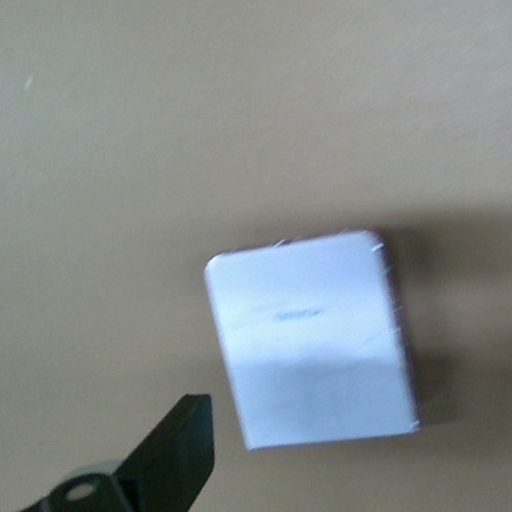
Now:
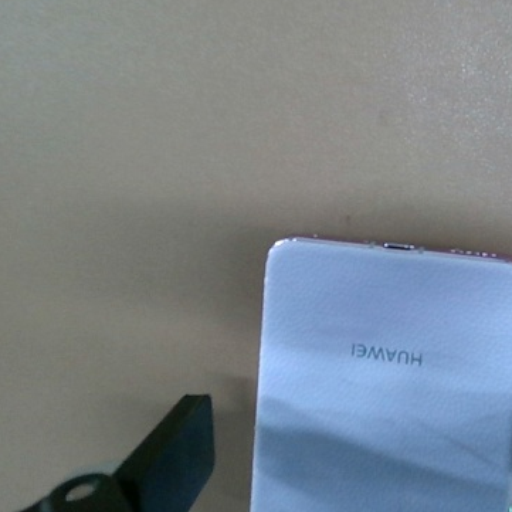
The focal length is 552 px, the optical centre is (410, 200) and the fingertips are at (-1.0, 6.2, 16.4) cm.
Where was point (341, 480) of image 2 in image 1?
[295, 405]
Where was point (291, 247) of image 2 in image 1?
[219, 262]
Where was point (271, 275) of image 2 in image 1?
[212, 283]
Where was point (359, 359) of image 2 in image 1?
[282, 322]
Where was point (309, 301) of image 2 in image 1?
[240, 293]
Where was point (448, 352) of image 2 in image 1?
[334, 303]
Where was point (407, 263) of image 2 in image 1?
[291, 252]
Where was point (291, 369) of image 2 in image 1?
[242, 341]
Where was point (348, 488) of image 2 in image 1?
[301, 409]
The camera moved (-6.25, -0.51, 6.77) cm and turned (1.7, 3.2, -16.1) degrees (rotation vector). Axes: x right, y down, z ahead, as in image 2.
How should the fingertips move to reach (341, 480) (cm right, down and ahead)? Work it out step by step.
In image 1: (295, 405)
Lens distortion: small
Without the rotation = (295, 405) rotated by (-1.7, -3.2, 16.1) degrees = (205, 382)
Parallax in x = 205 - 341 = -136 px
Pixels from centre = 205 - 410 = -205 px
Depth = (focal length · move right - pixels from centre · move ahead) / parallax = (552 · (-6.25) - (-205) · 6.77) / (-136) = (-3450 - (-1387.85)) / (-136) = -2062.15 / (-136) = 15.2 cm
Right of the camera = (x - centre x) · depth / focal length = (341 - 410) · 15.2 / 552 = -1.9 cm
Down from the camera = (y - centre y) · depth / focal length = (480 - 200) · 15.2 / 552 = 7.7 cm
Offset = (right, down, depth) - fingertips = (-1.9, 7.7, 15.2) - (-1.0, 6.2, 16.4) = (-0.9, 1.5, -1.2) cm
Between the fingers? maybe
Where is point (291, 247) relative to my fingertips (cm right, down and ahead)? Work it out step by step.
In image 1: (219, 262)
Lens distortion: small
Without the rotation = (219, 262) rotated by (-1.7, -3.2, 16.1) degrees = (171, 219)
Parallax in x = 171 - 291 = -120 px
Pixels from centre = 171 - 410 = -239 px
Depth = (focal length · move right - pixels from centre · move ahead) / parallax = (552 · (-6.25) - (-239) · 6.77) / (-120) = (-3450 - (-1618.03)) / (-120) = -1831.97 / (-120) = 15.3 cm
Right of the camera = (x - centre x) · depth / focal length = (291 - 410) · 15.3 / 552 = -3.3 cm
Down from the camera = (y - centre y) · depth / focal length = (247 - 200) · 15.3 / 552 = 1.3 cm
Offset = (right, down, depth) - fingertips = (-3.3, 1.3, 15.3) - (-1.0, 6.2, 16.4) = (-2.3, -4.9, -1.1) cm
Between the fingers? no
